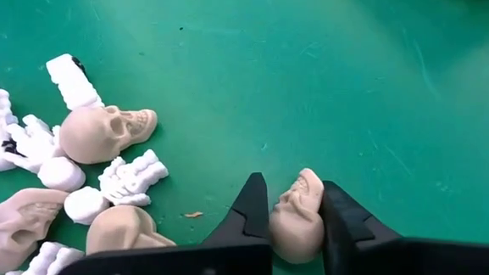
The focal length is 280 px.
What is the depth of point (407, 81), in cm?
12.8
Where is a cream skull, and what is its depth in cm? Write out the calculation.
Position in the image: (293, 221)
Opposite edges: (296, 179), (296, 263)
Size in the image = 263 - 179 = 84 px
True size ≈ 2.7 cm
Depth = focal length · true size / size in the image = 280 · 2.7 / 84 = 9.0 cm
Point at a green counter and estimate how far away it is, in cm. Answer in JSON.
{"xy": [402, 94], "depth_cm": 12.5}
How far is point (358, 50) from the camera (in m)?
0.13
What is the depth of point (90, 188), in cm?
8.8
